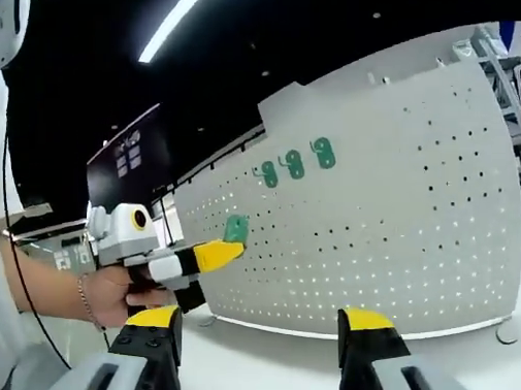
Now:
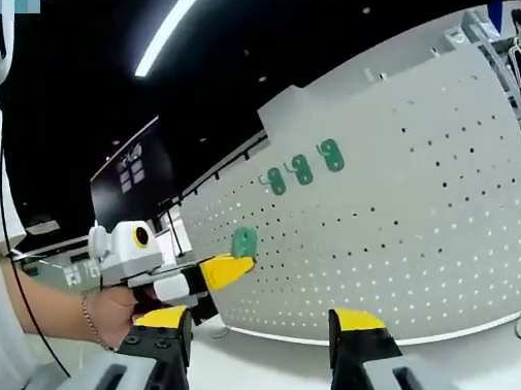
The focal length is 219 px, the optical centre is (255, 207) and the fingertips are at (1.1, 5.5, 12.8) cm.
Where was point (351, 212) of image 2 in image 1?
[339, 208]
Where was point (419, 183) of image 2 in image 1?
[407, 185]
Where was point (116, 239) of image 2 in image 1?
[115, 220]
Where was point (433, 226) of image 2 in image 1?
[418, 227]
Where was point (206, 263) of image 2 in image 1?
[199, 247]
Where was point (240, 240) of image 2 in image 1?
[232, 226]
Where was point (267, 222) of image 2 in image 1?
[258, 213]
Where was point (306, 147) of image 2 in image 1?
[301, 143]
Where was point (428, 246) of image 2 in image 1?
[412, 245]
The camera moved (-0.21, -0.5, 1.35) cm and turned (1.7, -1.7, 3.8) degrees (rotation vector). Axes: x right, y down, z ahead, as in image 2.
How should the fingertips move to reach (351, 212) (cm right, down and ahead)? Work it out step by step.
Match in image 1: (339, 208)
Lens distortion: small
Corrected for the turn = (339, 208) rotated by (-1.7, 1.7, -3.8) degrees = (347, 209)
Shift in x = 347 − 351 = -4 px, too small to triangulate
Depth by eye ≈ 27.6 cm
Right of the camera ≈ 12.9 cm
Down from the camera ≈ 0.6 cm
From the fingertips = (right, down, depth) − fingertips = (12.9, 0.6, 27.6) − (1.1, 5.5, 12.8) = (11.8, -4.9, 14.8) cm
Would the fingertips close on that exact spot? no
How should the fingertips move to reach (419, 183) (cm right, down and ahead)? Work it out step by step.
Match in image 1: (407, 185)
Lens distortion: too large to triangulate
Depth by eye ≈ 20.6 cm
Right of the camera ≈ 19.5 cm
Down from the camera ≈ -3.0 cm
From the fingertips = (right, down, depth) − fingertips = (19.5, -3.0, 20.6) − (1.1, 5.5, 12.8) = (18.4, -8.5, 7.8) cm
Would the fingertips close on that exact spot? no
